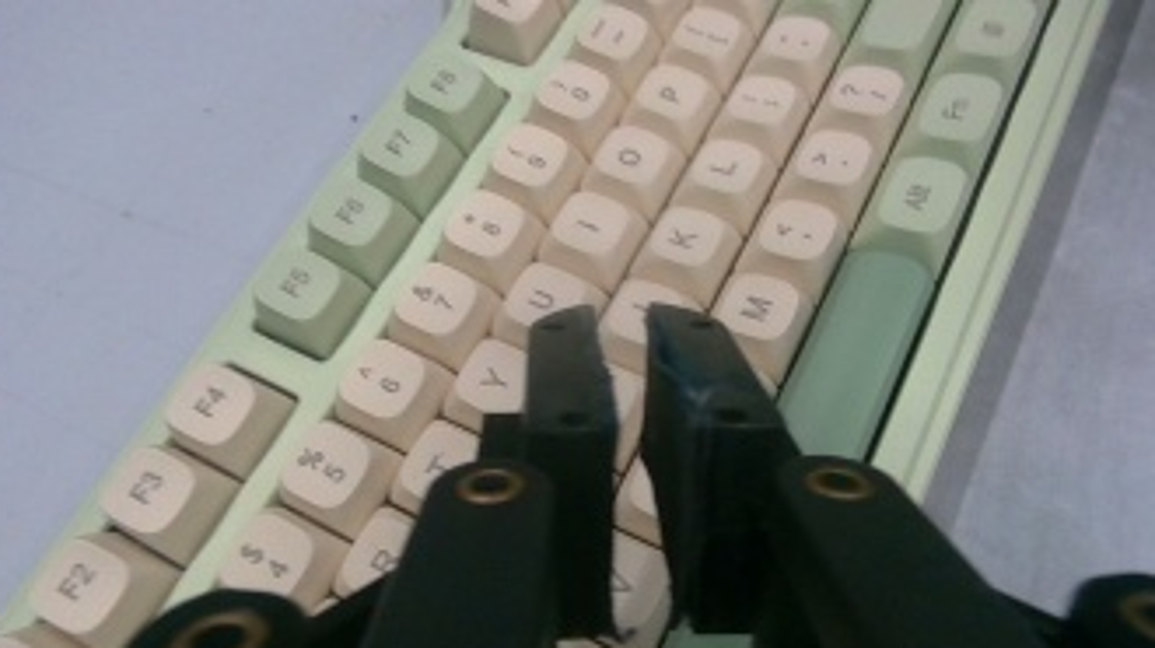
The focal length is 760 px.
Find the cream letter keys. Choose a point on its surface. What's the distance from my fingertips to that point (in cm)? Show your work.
Where the fingertips would meet: at (615, 388), depth ≈ 10.8 cm
Cream letter keys: at (610, 218), depth ≈ 15.3 cm
Ahead = object depth − fingertip depth = 15.3 − 10.8 = 4.5 cm
Right of the fingertips ≈ 0.1 cm
Down from the fingertips ≈ -3.6 cm
Total distance = √(ahead² + right² + down²) = √(4.5² + 0.1² + (-3.6)²) = 5.8 cm
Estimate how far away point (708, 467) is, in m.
0.09
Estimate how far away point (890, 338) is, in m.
0.14
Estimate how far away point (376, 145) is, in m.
0.16
